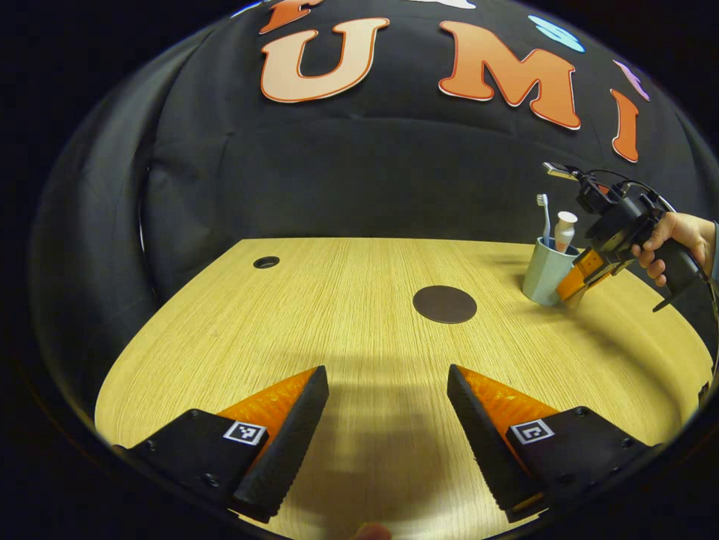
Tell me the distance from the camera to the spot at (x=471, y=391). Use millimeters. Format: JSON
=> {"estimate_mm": 96}
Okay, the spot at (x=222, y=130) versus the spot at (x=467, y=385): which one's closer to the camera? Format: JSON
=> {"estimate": "spot at (x=467, y=385)"}
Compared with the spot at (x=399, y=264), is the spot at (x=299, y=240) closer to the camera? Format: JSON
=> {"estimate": false}
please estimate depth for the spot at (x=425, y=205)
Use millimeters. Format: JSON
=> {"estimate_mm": 535}
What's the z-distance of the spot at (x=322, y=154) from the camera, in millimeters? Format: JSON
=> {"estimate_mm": 481}
